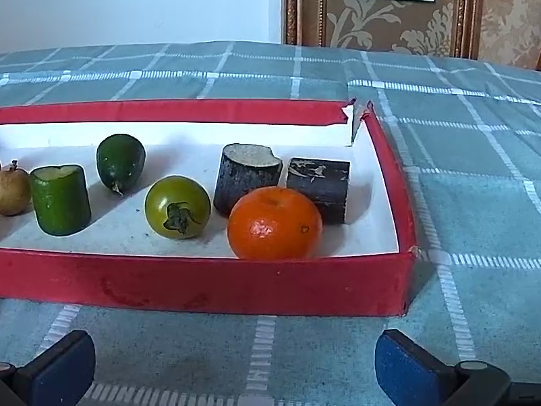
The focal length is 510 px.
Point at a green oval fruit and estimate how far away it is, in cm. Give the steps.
Location: (175, 207)
Edges: (144, 207), (210, 207)
Span in pixels = 210 − 144 = 66 px
True span ≈ 3.5 cm
Depth = focal length × true span / span in pixels = 510 × 3.5 / 66 = 27.0 cm
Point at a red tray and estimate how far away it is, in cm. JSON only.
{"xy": [167, 280], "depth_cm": 21.0}
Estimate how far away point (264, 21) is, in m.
0.950
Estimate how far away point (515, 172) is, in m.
0.347
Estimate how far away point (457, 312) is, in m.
0.219
